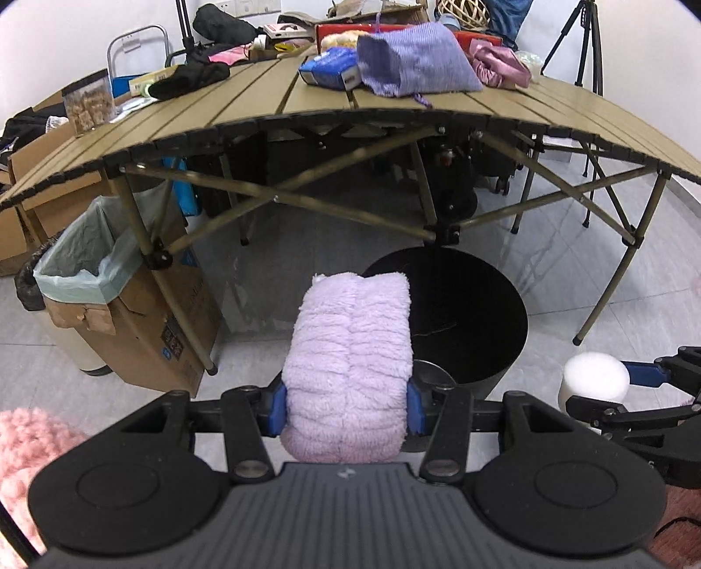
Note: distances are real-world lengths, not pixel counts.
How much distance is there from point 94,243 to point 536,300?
39.64 inches

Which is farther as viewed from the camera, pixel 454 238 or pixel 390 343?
pixel 454 238

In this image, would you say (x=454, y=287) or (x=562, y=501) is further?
(x=454, y=287)

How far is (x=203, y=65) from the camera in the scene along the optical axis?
1.274 feet

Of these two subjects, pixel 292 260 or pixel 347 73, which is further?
pixel 292 260

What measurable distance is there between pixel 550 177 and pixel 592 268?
2.279 ft

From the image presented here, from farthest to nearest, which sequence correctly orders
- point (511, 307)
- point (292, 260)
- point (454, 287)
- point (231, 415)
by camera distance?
point (292, 260) → point (454, 287) → point (511, 307) → point (231, 415)

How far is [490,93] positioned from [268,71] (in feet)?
1.141

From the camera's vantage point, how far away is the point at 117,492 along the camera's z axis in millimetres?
41

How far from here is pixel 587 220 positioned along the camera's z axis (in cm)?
94.1

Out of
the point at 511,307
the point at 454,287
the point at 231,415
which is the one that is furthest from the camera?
the point at 454,287

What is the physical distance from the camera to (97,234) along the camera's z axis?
1.628ft

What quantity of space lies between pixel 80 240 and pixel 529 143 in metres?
1.037

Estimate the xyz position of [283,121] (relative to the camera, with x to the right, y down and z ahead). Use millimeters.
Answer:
(-49, -129, 219)

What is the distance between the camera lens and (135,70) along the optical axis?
906 millimetres

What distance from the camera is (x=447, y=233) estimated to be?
403 millimetres

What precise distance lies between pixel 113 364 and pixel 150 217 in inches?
13.00

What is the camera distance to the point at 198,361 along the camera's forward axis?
0.597 meters

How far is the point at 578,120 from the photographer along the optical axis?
26.1cm

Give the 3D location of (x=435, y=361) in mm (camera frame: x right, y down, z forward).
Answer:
(151, 118, 544)

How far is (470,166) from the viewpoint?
0.808 meters

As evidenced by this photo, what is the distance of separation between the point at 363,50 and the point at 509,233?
0.843 meters

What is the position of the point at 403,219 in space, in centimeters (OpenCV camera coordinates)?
(16.6, -22.4, 96.9)
